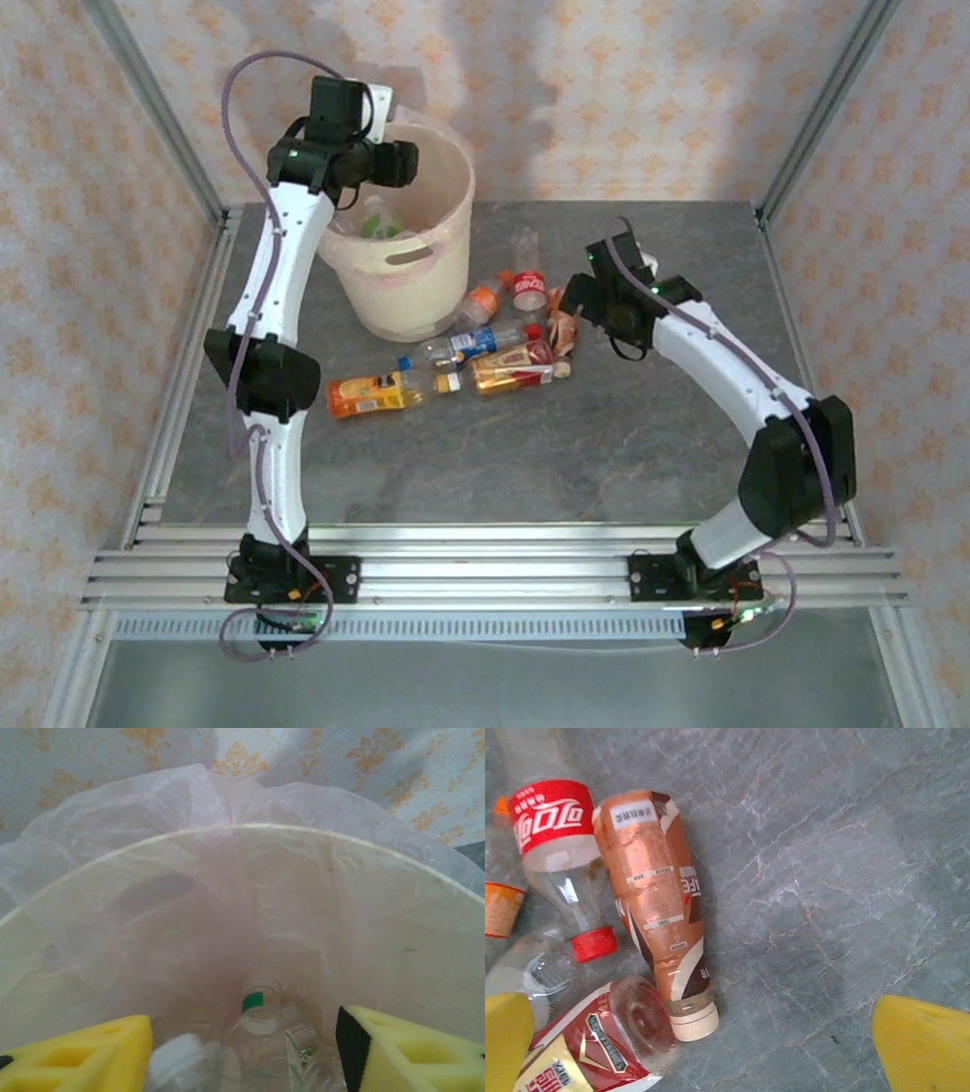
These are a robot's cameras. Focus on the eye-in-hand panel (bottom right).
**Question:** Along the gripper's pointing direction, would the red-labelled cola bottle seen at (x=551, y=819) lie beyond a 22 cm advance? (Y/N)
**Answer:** N.

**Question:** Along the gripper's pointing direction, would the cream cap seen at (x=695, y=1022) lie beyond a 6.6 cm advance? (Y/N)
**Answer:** Y.

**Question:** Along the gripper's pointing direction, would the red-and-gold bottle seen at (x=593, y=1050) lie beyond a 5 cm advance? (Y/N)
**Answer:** Y.

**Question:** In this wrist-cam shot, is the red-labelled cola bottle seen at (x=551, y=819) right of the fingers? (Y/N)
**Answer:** N.

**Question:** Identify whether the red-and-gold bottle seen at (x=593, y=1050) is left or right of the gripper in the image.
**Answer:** left

